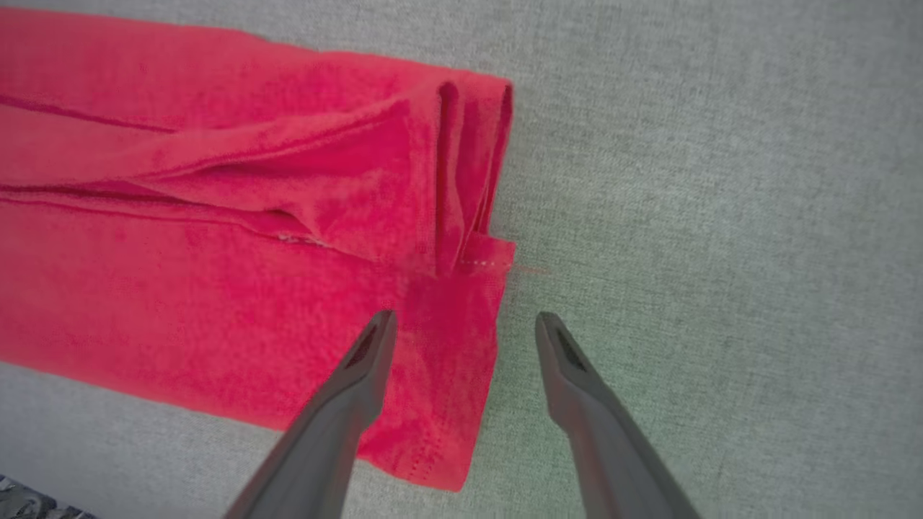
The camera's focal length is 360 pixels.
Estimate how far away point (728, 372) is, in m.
0.120
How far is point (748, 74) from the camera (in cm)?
11.3
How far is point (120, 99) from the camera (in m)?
0.122
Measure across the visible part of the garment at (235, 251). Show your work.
Actual size: about 13.9 cm
Edge pixels: (208, 412), (272, 43)
Apparent size = sqrt((272 - 208)^2 + (412 - 43)^2) = 375 px
